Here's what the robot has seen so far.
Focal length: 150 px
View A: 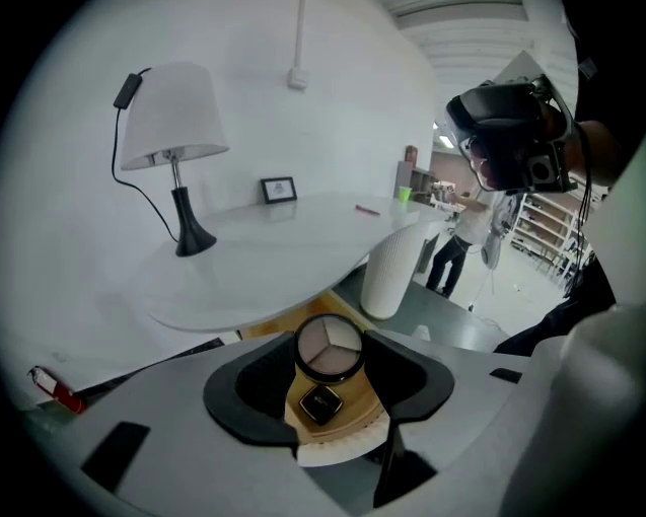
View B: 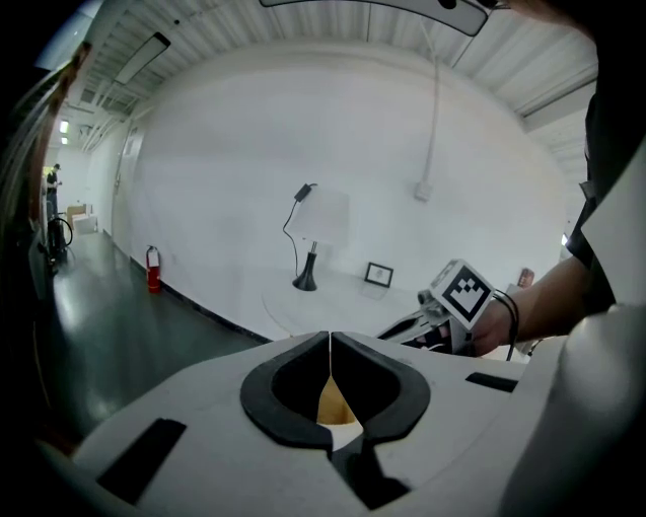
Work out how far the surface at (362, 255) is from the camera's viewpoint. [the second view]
Around 0.785 metres.
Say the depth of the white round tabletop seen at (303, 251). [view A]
Around 0.280 metres.
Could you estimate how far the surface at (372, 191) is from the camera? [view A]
Around 1.092 metres.
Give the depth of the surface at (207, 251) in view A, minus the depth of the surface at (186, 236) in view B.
-0.690 metres.
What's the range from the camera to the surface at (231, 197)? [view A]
Around 0.563 metres.
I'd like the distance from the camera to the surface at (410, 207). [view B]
Around 0.689 metres.
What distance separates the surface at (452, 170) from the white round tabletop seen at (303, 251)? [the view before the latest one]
Around 6.192 metres.
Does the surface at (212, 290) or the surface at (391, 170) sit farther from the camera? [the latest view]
The surface at (212, 290).
